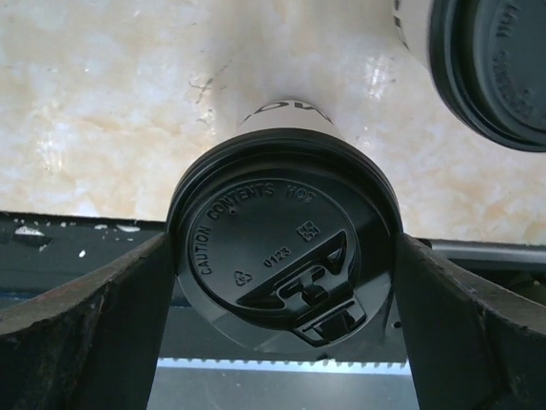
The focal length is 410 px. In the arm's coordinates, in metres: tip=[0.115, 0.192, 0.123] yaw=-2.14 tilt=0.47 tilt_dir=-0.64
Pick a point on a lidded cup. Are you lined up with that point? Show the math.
Lidded cup: pixel (277, 224)
Going straight down, the gripper lands at: (284, 241)
Error right in the image ≈ -0.003 m
Error up in the image ≈ 0.012 m
Image right, in the arm's axes = (cos(yaw), sin(yaw)) = (cos(-2.14), sin(-2.14)) = (-0.539, -0.842)
Image up, in the arm's axes = (-sin(yaw), cos(yaw)) = (0.842, -0.539)
Move = error right * image right + error up * image up = -0.003 * (-0.539, -0.842) + 0.012 * (0.842, -0.539) = (0.012, -0.004) m
New position = tip + move = (0.115, 0.192) + (0.012, -0.004) = (0.127, 0.188) m
Distance to move = sqrt(0.012^2 + (-0.004)^2) = 0.013 m
Lined up (within 0.02 m)? 0.013 < 0.02, so yes
